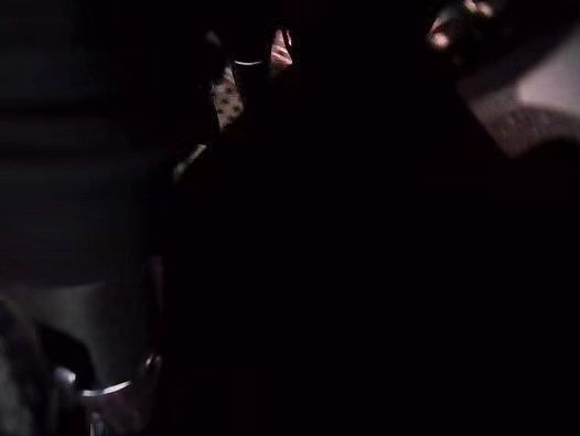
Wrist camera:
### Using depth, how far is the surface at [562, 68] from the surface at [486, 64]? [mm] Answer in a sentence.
The real-world distance between the surface at [562, 68] and the surface at [486, 64] is approximately 19 millimetres.

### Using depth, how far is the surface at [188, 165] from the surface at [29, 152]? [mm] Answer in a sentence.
The real-world distance between the surface at [188, 165] and the surface at [29, 152] is approximately 48 millimetres.

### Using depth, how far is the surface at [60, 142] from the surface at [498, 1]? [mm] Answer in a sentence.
The real-world distance between the surface at [60, 142] and the surface at [498, 1] is approximately 123 millimetres.

